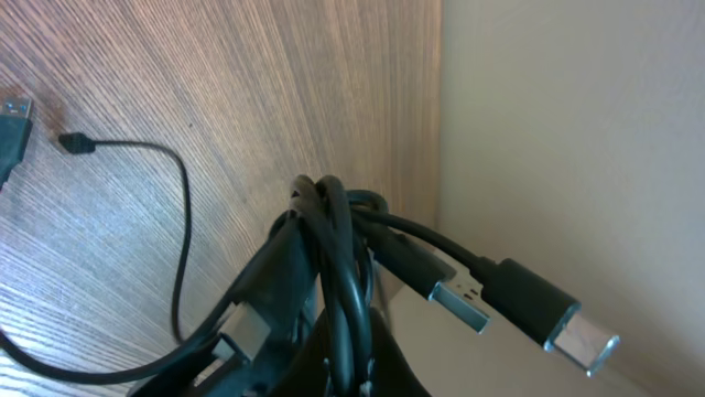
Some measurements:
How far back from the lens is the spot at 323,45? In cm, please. 34.1 centimeters
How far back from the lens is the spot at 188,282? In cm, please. 36.7 centimeters
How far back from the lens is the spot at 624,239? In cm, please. 49.5 centimeters
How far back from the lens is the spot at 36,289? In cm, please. 26.2 centimeters
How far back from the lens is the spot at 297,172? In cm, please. 40.3 centimeters
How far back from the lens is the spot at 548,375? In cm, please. 71.9 centimeters
